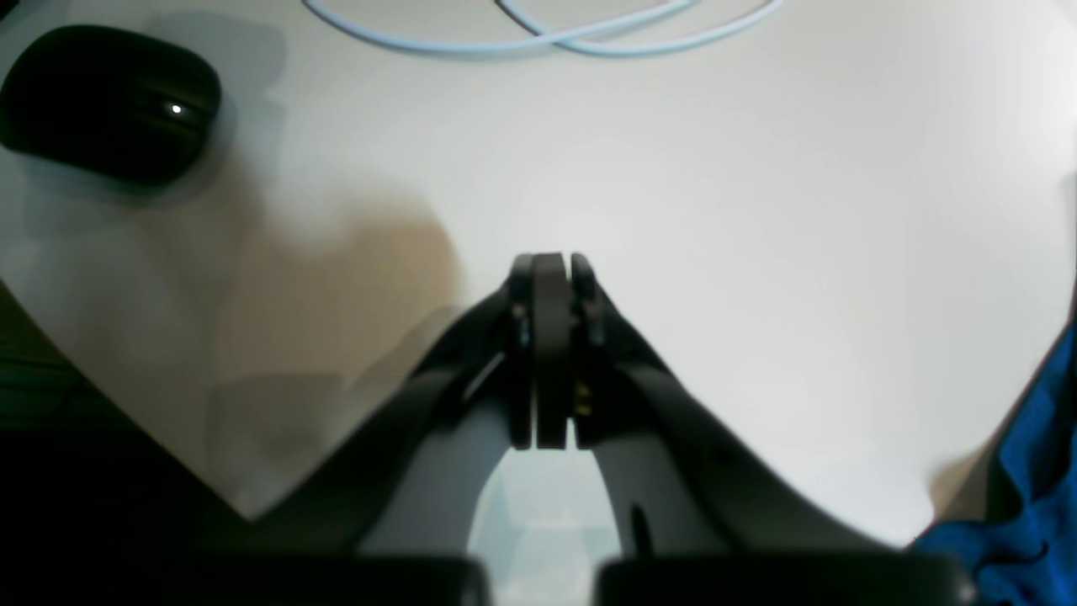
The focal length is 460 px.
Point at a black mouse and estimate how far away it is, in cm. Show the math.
Location: (110, 93)
Edge pixels: (90, 169), (128, 32)
Size in the image = √((128 − 90)² + (169 − 32)²) = 142 px
Actual size ≈ 5.8 cm
Depth = focal length × actual size / size in the image = 460 × 5.8 / 142 = 18.8 cm
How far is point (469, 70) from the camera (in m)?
0.202
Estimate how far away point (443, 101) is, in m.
0.200
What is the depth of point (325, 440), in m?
0.170
